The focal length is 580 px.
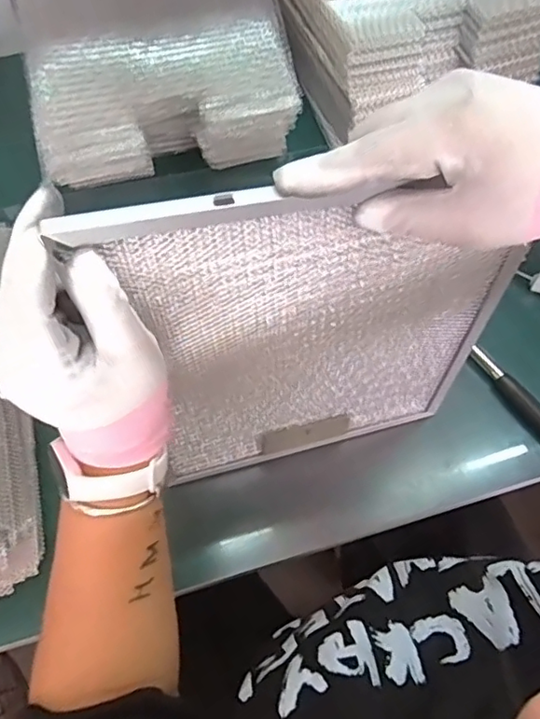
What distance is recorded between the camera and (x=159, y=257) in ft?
0.995

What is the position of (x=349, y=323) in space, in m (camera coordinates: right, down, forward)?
(0.055, -0.026, 0.406)

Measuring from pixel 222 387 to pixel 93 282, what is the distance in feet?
0.579

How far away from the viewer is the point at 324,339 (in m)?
0.417

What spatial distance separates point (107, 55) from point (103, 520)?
53.2cm

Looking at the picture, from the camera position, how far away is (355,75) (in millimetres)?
690

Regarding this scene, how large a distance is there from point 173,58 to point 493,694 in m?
0.656

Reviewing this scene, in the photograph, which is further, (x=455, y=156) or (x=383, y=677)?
(x=383, y=677)

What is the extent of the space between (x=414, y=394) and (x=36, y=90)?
0.507 m

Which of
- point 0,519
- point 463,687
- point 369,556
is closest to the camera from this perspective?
point 463,687

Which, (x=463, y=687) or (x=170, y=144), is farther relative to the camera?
(x=170, y=144)

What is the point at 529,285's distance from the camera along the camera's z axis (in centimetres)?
67.4

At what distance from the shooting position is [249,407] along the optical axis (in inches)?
19.24

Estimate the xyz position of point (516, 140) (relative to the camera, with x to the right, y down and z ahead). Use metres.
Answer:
(0.105, -0.093, 0.246)

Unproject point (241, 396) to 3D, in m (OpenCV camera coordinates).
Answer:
(-0.023, 0.029, 0.464)

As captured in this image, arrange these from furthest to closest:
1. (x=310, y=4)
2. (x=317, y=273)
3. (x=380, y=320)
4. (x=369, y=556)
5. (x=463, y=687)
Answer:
1. (x=369, y=556)
2. (x=310, y=4)
3. (x=380, y=320)
4. (x=317, y=273)
5. (x=463, y=687)

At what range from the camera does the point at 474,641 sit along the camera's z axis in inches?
12.41

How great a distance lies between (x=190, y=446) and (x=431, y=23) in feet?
2.081

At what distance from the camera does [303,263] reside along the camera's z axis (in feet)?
1.097

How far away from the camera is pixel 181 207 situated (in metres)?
0.281

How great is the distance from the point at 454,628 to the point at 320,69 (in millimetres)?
693

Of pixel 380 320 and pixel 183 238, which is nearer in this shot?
pixel 183 238

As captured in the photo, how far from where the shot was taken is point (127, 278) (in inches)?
12.10
